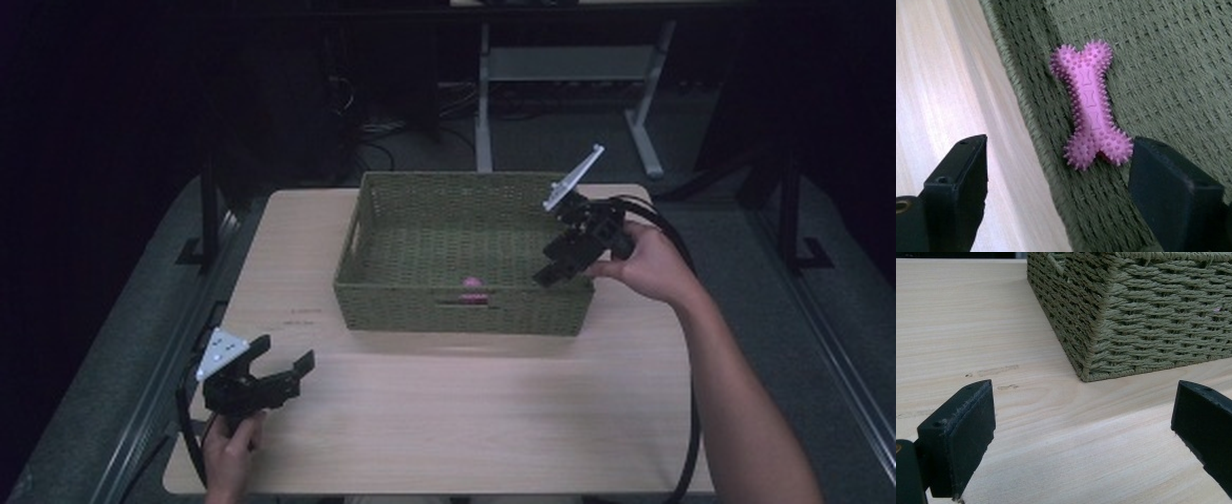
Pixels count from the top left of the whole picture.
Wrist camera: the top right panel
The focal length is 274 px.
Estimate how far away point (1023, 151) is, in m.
0.268
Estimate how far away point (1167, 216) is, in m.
0.078
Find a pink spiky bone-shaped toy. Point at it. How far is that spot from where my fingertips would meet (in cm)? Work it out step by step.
Where the fingertips would meet: at (1053, 149), depth ~ 11.2 cm
Pink spiky bone-shaped toy: at (1091, 105), depth ~ 23.3 cm
Ahead = object depth - fingertip depth = 23.3 - 11.2 = 12.1 cm
Right of the fingertips ~ 4.2 cm
Down from the fingertips ~ -3.0 cm
Distance = sqrt(ahead**2 + right**2 + down**2) = sqrt(12.1**2 + 4.2**2 + (-3.0)**2) = 13.2 cm
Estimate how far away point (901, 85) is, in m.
0.302
